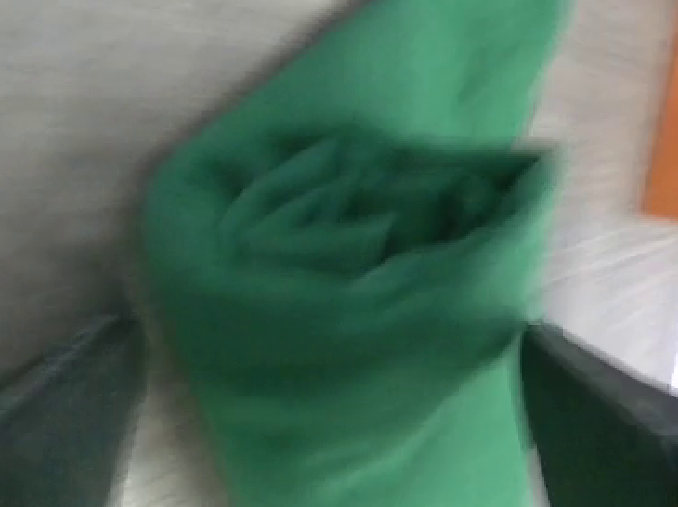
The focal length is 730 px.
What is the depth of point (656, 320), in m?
0.568
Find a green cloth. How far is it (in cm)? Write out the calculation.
Position in the image: (342, 238)
Endpoints: (153, 295), (520, 326)
Apparent span = sqrt((520 - 153)^2 + (326 - 295)^2) = 368 px
Physical span ≈ 7.4 cm
Distance = focal length * physical span / apparent span = 730 * 7.4 / 368 = 14.7 cm
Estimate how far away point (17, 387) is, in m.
0.109
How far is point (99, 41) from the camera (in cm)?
13.4
